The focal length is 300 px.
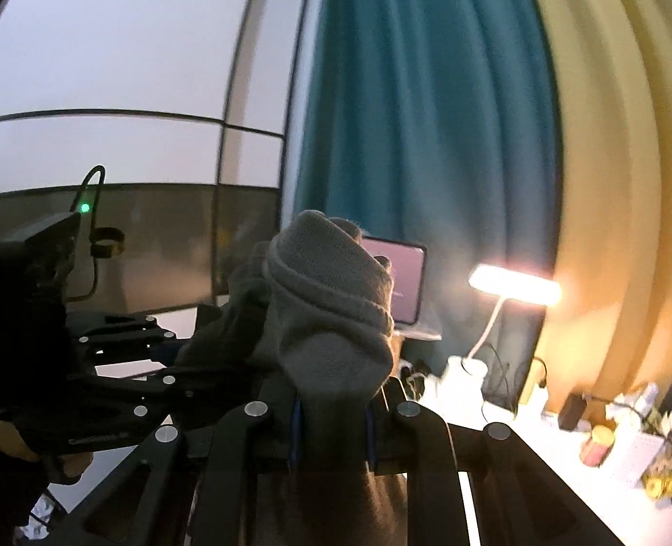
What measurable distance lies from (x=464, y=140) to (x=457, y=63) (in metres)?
0.153

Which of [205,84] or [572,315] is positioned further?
[205,84]

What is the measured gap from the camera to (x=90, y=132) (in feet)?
1.080

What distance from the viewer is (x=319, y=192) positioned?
69.0 cm

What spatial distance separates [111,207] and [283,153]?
411mm

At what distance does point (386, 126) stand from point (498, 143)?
0.264 m

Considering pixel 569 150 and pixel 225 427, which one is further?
pixel 569 150

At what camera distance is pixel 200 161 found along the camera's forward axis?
1.683 ft

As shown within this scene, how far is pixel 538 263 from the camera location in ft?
1.453

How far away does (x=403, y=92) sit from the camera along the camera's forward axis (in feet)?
1.729

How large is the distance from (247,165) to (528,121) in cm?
56.3

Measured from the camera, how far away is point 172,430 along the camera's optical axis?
6.6 centimetres

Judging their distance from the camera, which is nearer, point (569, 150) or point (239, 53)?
point (569, 150)

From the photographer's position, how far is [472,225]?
0.500 metres

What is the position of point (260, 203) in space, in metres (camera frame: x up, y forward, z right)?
(0.158, 0.660, -0.171)

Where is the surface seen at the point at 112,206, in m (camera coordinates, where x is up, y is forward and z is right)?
(0.115, 0.402, -0.385)

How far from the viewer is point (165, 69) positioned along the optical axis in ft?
1.281
